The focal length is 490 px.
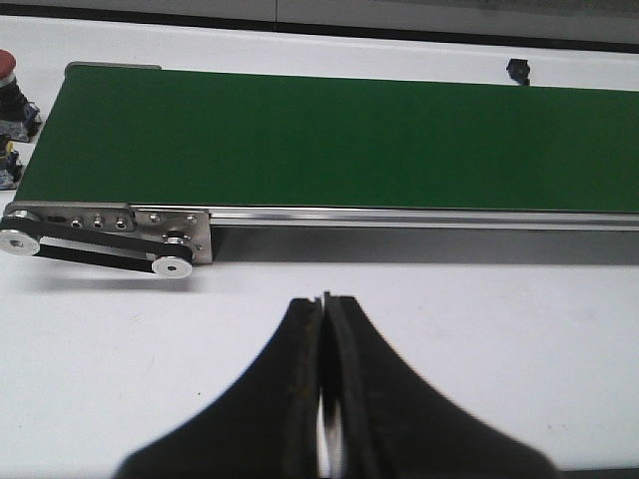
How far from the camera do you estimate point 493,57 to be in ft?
2.006

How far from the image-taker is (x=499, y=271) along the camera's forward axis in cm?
41.6

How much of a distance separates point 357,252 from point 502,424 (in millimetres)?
164

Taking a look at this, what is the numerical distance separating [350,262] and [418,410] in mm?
335

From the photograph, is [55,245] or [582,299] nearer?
[55,245]

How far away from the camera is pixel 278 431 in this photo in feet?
0.211

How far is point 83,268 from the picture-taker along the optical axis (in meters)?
0.377

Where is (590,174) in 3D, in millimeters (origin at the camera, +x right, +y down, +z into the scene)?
(217, -35, 396)

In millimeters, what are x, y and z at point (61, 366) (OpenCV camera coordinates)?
(-174, 100, 331)

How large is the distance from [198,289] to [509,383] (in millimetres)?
240

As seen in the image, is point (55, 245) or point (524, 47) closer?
point (55, 245)

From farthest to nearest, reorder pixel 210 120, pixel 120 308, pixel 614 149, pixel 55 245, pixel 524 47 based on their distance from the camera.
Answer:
1. pixel 524 47
2. pixel 614 149
3. pixel 210 120
4. pixel 120 308
5. pixel 55 245

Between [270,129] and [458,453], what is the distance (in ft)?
1.155

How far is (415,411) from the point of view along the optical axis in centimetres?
7.1

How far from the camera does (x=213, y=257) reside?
0.395 metres

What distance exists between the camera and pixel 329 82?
43.7cm

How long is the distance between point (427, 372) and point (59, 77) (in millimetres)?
458

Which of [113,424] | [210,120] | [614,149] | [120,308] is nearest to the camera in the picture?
[113,424]

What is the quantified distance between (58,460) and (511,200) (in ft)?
1.147

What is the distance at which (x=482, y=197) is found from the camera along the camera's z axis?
0.370 m

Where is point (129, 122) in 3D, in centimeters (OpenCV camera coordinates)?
(-14.8, -7.4, 38.2)

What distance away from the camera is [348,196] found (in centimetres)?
35.8

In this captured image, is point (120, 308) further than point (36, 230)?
Yes
